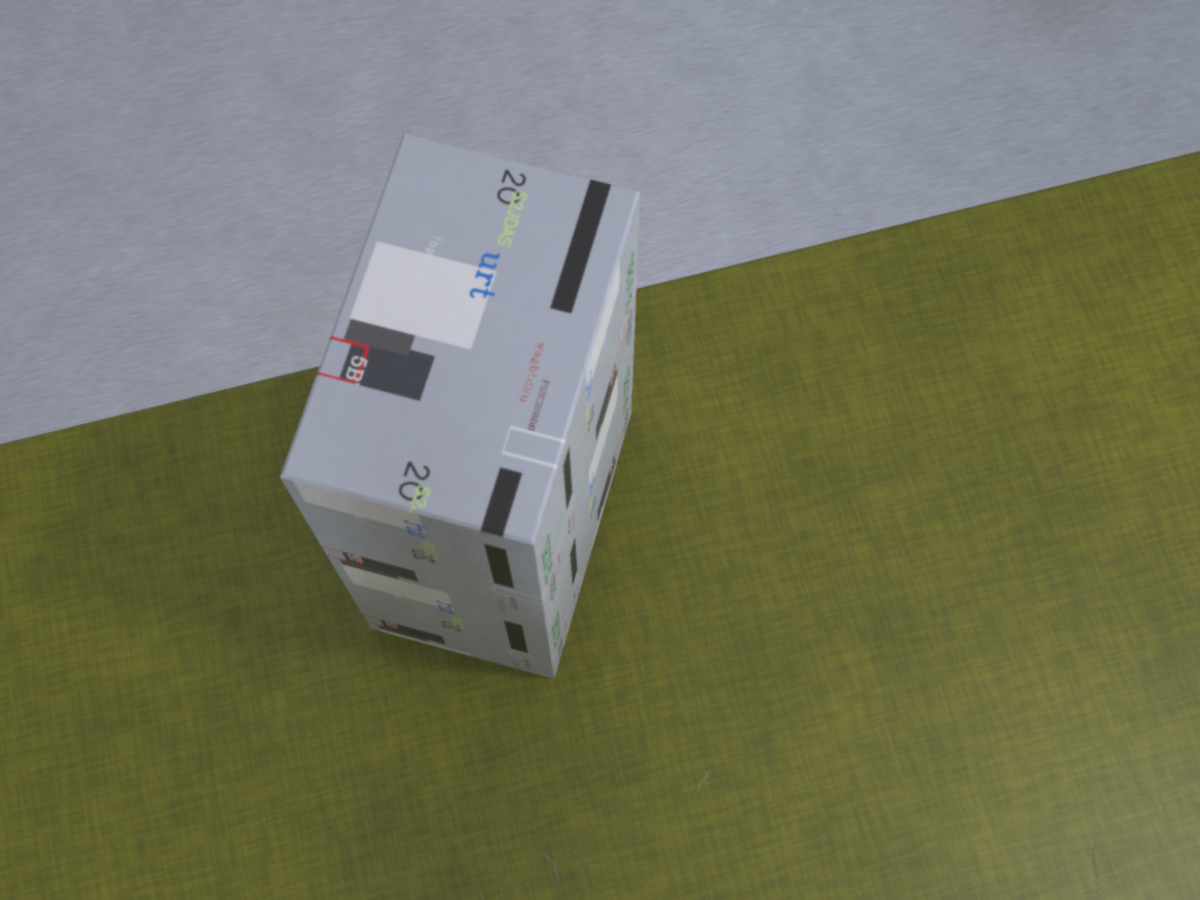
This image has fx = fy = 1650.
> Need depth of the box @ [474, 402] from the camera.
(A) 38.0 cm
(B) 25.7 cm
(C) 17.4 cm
A
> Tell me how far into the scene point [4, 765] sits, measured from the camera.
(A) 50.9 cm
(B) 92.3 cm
A
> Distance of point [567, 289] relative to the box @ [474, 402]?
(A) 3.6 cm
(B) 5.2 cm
A
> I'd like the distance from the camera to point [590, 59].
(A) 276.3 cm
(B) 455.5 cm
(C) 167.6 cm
C
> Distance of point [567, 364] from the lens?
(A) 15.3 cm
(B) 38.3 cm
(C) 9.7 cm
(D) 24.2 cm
B
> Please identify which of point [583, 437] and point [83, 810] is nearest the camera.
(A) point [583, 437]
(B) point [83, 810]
A
